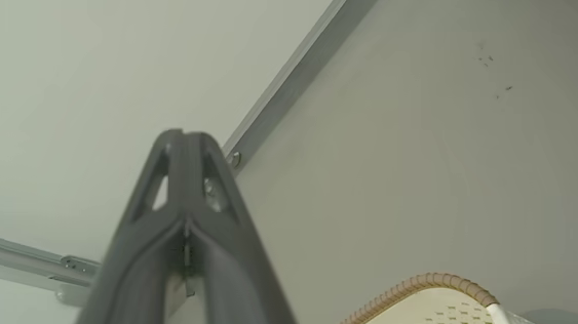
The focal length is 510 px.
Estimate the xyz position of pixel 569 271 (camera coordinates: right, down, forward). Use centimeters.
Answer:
(24.6, 9.6, 53.2)

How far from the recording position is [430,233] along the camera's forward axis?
0.66 m

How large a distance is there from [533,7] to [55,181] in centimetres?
80.1

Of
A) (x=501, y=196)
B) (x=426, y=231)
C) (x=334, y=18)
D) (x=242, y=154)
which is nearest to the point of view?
(x=501, y=196)

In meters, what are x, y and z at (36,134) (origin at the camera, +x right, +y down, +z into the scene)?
(-0.446, -0.043, 0.833)

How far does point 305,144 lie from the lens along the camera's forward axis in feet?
2.96

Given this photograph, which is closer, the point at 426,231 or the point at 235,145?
the point at 426,231

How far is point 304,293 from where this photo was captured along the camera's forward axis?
791mm

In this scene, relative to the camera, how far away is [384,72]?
0.80 m

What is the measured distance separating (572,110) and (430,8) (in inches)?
10.43

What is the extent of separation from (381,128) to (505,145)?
7.37 inches

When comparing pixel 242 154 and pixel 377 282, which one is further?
pixel 242 154

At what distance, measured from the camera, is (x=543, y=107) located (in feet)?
1.96

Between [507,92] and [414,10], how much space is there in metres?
0.22

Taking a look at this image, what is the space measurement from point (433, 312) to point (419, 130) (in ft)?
0.96

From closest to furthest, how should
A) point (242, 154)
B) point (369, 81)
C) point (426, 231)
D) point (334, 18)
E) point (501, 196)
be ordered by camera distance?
point (501, 196) → point (426, 231) → point (369, 81) → point (334, 18) → point (242, 154)

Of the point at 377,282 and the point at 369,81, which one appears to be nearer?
the point at 377,282

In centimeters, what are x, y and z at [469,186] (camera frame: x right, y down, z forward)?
(19.7, 2.5, 63.6)

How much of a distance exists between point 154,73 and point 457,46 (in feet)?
1.48

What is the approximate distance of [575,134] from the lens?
1.845ft

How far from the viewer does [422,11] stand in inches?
30.43

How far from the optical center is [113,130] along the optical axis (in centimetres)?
87.5

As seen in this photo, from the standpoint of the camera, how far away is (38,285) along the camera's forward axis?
92.3 centimetres
